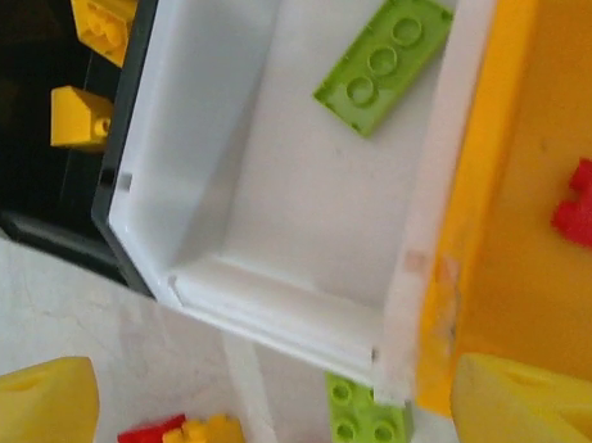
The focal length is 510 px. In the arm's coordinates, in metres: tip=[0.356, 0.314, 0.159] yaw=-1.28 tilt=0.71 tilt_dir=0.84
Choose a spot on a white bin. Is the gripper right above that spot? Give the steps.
White bin: pixel (194, 100)
Where the gripper would land: (371, 326)
Error right in the picture ≈ -0.074 m
Error up in the picture ≈ 0.089 m
Picture right, in the arm's axes = (cos(yaw), sin(yaw)) = (cos(-1.28), sin(-1.28)) = (0.287, -0.958)
Picture up, in the arm's axes = (-sin(yaw), cos(yaw)) = (0.958, 0.287)
Move = error right × picture right + error up × picture up = -0.074 × (0.287, -0.958) + 0.089 × (0.958, 0.287) = (0.064, 0.096) m
Target = tip + move = (0.356, 0.314) + (0.064, 0.096) = (0.420, 0.410) m
Length of the move = √(0.064² + 0.096²) = 0.115 m
Lined up (within 0.02 m)? 0.115 ≥ 0.02, so no
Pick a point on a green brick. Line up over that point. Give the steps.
Green brick: pixel (374, 415)
Where the gripper would land: (371, 326)
Error right in the picture ≈ -0.012 m
Error up in the picture ≈ -0.042 m
Picture right, in the arm's axes = (cos(yaw), sin(yaw)) = (cos(-1.28), sin(-1.28)) = (0.287, -0.958)
Picture up, in the arm's axes = (-sin(yaw), cos(yaw)) = (0.958, 0.287)
Move = error right × picture right + error up × picture up = -0.012 × (0.287, -0.958) + (-0.042) × (0.958, 0.287) = (-0.044, -0.001) m
Target = tip + move = (0.356, 0.314) + (-0.044, -0.001) = (0.312, 0.313) m
Length of the move = √((-0.044)² + (-0.001)²) = 0.044 m
Lined up already (within 0.02 m)? 0.044 ≥ 0.02, so no
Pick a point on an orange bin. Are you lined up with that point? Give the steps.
Orange bin: pixel (554, 75)
Where the gripper would land: (371, 326)
Error right in the picture ≈ 0.064 m
Error up in the picture ≈ 0.094 m
Picture right, in the arm's axes = (cos(yaw), sin(yaw)) = (cos(-1.28), sin(-1.28)) = (0.287, -0.958)
Picture up, in the arm's axes = (-sin(yaw), cos(yaw)) = (0.958, 0.287)
Move = error right × picture right + error up × picture up = 0.064 × (0.287, -0.958) + 0.094 × (0.958, 0.287) = (0.108, -0.034) m
Target = tip + move = (0.356, 0.314) + (0.108, -0.034) = (0.464, 0.280) m
Length of the move = √(0.108² + (-0.034)²) = 0.113 m
Lined up (within 0.02 m)? 0.113 ≥ 0.02, so no
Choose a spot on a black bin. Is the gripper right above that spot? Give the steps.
Black bin: pixel (1, 48)
Where the gripper would land: (371, 326)
Error right in the picture ≈ -0.188 m
Error up in the picture ≈ 0.131 m
Picture right, in the arm's axes = (cos(yaw), sin(yaw)) = (cos(-1.28), sin(-1.28)) = (0.287, -0.958)
Picture up, in the arm's axes = (-sin(yaw), cos(yaw)) = (0.958, 0.287)
Move = error right × picture right + error up × picture up = -0.188 × (0.287, -0.958) + 0.131 × (0.958, 0.287) = (0.072, 0.218) m
Target = tip + move = (0.356, 0.314) + (0.072, 0.218) = (0.428, 0.532) m
Length of the move = √(0.072² + 0.218²) = 0.230 m
Lined up (within 0.02 m)? 0.230 ≥ 0.02, so no
